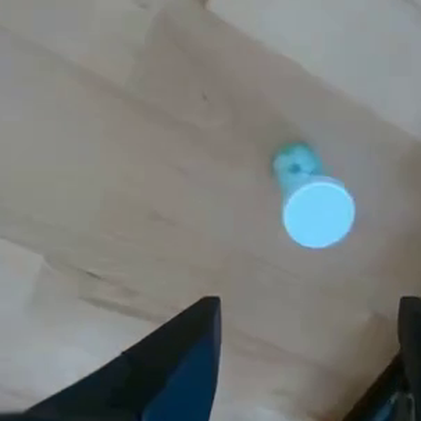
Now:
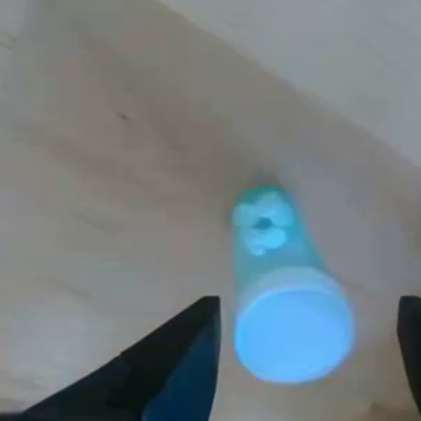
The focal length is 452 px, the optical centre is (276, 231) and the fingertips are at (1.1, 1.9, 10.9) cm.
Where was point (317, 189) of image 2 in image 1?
[332, 146]
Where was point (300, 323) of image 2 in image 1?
[326, 204]
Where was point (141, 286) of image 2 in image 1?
[209, 212]
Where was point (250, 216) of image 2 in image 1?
[286, 163]
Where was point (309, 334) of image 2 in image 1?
[331, 211]
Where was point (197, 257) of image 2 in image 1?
[249, 193]
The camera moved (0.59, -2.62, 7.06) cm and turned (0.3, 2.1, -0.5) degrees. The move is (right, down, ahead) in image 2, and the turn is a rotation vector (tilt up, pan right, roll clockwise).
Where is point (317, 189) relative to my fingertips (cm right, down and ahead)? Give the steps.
In image 1: (332, 146)
Lens distortion: small
With the camera's turn undone = (332, 146) rotated by (-0.3, -2.1, 0.5) degrees = (316, 149)
Disparity in y = 149 - 189 = -40 px
Pixels from centre = 149 - 231 = -82 px
Depth = (focal length * move down - pixels from centre * move ahead) / disparity = (452 * (-2.62) - (-82) * 7.06) / (-40) = (-1184.24 - (-578.92)) / (-40) = -605.32 / (-40) = 15.1 cm
Right of the camera = (x - centre x) * depth / focal length = (317 - 276) * 15.1 / 452 = 1.4 cm
Down from the camera = (y - centre y) * depth / focal length = (189 - 231) * 15.1 / 452 = -1.4 cm
From the fingertips = (right, down, depth) - fingertips = (1.4, -1.4, 15.1) - (1.1, 1.9, 10.9) = (0.3, -3.3, 4.2) cm
Would closing now pinch that exact spot? no
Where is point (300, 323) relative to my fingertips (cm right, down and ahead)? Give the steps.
In image 1: (326, 204)
Lens distortion: small
With the camera's turn undone = (326, 204) rotated by (-0.3, -2.1, 0.5) degrees = (310, 207)
Disparity in y = 207 - 323 = -116 px
Pixels from centre = 207 - 231 = -24 px
Depth = (focal length * move down - pixels from centre * move ahead) / disparity = (452 * (-2.62) - (-24) * 7.06) / (-116) = (-1184.24 - (-169.44)) / (-116) = -1014.8 / (-116) = 8.7 cm
Right of the camera = (x - centre x) * depth / focal length = (300 - 276) * 8.7 / 452 = 0.5 cm
Down from the camera = (y - centre y) * depth / focal length = (323 - 231) * 8.7 / 452 = 1.8 cm
From the fingertips = (right, down, depth) - fingertips = (0.5, 1.8, 8.7) - (1.1, 1.9, 10.9) = (-0.6, -0.1, -2.2) cm
Would closing now pinch that exact spot? yes
